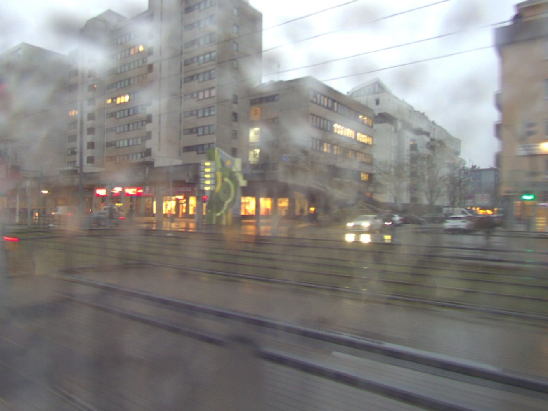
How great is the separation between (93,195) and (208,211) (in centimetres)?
2517

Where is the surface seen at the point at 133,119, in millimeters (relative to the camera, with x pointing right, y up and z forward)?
(-25549, 15371, 72298)

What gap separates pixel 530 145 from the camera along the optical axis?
1265 inches

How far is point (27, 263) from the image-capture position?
388 inches

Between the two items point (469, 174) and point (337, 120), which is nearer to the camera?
point (469, 174)

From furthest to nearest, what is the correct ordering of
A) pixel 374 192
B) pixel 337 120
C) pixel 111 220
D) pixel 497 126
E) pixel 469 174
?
pixel 374 192 → pixel 337 120 → pixel 497 126 → pixel 469 174 → pixel 111 220

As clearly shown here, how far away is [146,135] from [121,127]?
966 cm

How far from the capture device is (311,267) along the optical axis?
1119cm

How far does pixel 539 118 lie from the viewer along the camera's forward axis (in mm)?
31954

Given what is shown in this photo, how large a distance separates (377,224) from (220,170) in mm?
17426

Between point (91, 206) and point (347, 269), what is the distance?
67.4 metres

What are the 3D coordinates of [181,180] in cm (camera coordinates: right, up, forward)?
(-1080, 283, 4706)

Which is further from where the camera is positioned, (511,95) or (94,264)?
(511,95)

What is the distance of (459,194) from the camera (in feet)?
117

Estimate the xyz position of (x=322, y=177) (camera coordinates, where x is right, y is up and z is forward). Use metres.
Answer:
(5.15, 3.02, 45.80)

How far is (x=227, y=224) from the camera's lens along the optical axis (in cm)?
4367

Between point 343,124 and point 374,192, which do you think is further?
point 374,192

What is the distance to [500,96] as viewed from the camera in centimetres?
4044

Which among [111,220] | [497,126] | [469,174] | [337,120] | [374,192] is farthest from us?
[374,192]

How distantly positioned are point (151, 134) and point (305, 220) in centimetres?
3095

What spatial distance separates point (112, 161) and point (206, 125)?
24.8m

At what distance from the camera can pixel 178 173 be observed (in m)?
47.3

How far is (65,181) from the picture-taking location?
6141 cm
